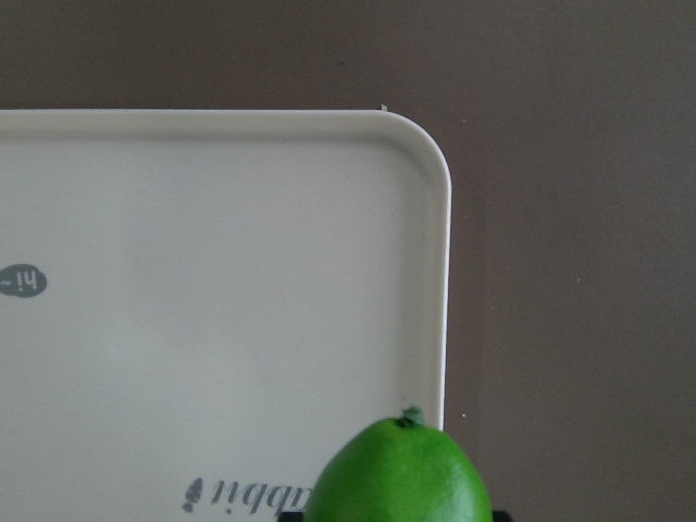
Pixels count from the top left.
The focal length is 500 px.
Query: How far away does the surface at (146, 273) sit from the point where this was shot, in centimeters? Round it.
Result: Approximately 24 cm.
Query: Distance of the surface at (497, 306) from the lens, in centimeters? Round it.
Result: It's 22 cm away.
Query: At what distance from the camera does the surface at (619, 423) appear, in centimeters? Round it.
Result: The camera is 22 cm from the surface at (619, 423).
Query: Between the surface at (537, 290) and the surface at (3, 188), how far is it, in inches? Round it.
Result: About 10 in.
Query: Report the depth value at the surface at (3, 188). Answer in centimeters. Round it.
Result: About 24 cm from the camera.
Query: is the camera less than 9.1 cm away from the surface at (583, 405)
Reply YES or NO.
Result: NO.
